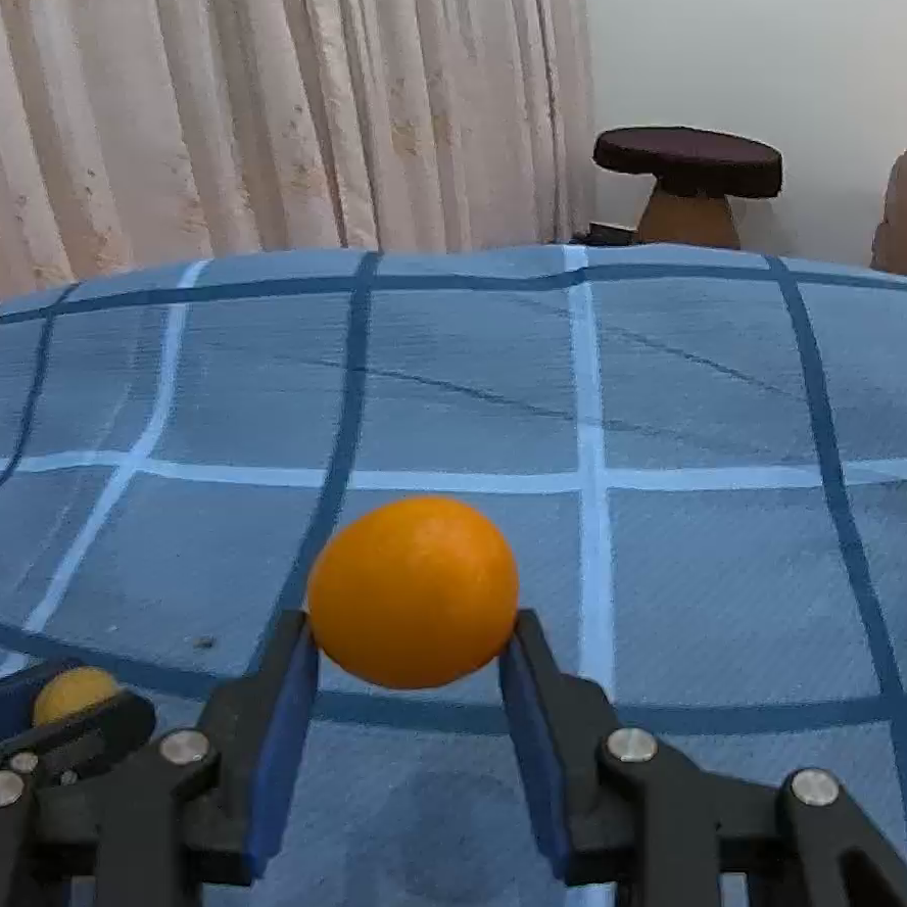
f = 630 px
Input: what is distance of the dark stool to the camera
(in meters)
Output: About 1.514 m from the camera.
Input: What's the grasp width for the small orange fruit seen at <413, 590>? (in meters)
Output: Close to 0.038 m.
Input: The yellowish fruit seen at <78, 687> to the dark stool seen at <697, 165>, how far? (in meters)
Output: Straight line: 1.908 m.
